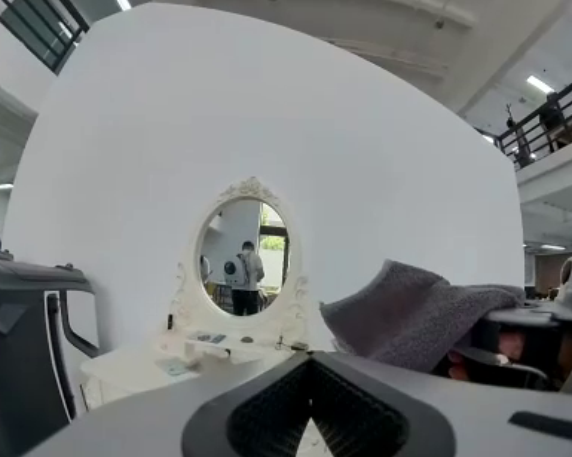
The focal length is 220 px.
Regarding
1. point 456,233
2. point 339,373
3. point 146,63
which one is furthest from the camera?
point 146,63

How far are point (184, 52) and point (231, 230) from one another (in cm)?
140.8

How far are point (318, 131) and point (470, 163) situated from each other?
95.5 cm

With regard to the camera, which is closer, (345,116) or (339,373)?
(339,373)

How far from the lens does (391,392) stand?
0.060m

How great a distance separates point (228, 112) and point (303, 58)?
636 millimetres

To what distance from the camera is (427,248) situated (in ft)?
3.270

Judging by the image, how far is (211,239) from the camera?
1112 millimetres

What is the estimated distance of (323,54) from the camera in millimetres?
1308

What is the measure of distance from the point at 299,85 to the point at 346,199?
77.6 centimetres

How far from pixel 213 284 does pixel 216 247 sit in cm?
18.6

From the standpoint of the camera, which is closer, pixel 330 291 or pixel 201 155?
pixel 330 291

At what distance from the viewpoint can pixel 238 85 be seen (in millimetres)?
1257

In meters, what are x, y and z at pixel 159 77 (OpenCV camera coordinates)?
(-0.891, -1.055, 1.332)

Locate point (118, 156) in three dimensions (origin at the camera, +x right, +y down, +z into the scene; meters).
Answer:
(-1.039, -0.455, 1.215)

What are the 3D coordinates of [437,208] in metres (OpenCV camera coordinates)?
(0.800, -0.119, 1.038)

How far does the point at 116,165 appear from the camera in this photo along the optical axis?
1202mm

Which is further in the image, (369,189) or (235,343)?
(369,189)

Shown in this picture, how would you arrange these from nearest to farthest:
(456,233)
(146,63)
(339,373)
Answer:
(339,373)
(456,233)
(146,63)

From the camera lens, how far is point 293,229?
102.9 centimetres

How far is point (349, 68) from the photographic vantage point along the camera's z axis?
1.270 metres

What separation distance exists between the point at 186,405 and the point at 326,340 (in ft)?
3.279

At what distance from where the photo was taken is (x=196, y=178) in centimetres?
112.3
